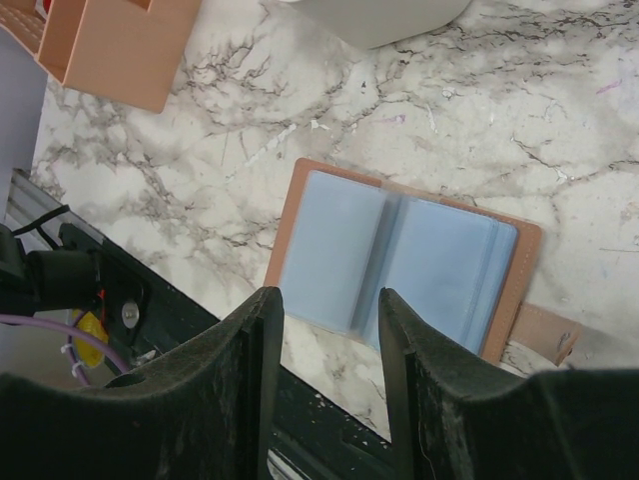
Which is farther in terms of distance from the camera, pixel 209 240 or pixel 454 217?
pixel 209 240

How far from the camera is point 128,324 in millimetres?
443

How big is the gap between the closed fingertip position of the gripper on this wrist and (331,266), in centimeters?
12.4

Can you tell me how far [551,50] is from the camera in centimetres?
21.8

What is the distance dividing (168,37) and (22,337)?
0.479m

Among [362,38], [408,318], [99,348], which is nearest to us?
[408,318]

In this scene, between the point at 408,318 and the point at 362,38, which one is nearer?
the point at 408,318

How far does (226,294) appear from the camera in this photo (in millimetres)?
368

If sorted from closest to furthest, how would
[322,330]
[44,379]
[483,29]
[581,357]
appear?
1. [581,357]
2. [483,29]
3. [322,330]
4. [44,379]

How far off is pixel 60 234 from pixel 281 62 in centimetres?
37.8

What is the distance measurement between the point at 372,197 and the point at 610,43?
14.4 centimetres

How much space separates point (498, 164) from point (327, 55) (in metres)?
0.149

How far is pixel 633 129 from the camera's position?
0.195m

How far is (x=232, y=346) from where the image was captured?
9.4 centimetres

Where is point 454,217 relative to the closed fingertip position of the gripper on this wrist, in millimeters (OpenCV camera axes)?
(72, -32, 87)

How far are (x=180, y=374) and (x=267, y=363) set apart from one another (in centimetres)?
4.5

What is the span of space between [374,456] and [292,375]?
82mm

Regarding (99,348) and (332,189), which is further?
(99,348)

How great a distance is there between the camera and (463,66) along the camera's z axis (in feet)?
0.810

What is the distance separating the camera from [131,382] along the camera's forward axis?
2.87 inches

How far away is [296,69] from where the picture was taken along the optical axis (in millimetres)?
327

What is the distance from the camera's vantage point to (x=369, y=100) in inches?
11.27

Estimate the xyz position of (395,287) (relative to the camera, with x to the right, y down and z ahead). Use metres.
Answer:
(0.046, 0.028, 0.257)

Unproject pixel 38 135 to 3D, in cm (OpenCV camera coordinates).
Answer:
(-38.6, -14.4, 61.4)

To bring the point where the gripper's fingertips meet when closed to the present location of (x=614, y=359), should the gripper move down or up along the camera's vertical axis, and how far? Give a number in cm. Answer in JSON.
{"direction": "down", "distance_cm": 3.7}

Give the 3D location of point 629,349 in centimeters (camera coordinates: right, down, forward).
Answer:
(14.6, 5.1, 19.3)

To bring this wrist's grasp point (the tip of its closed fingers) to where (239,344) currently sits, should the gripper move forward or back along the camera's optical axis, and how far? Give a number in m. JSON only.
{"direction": "back", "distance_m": 0.053}
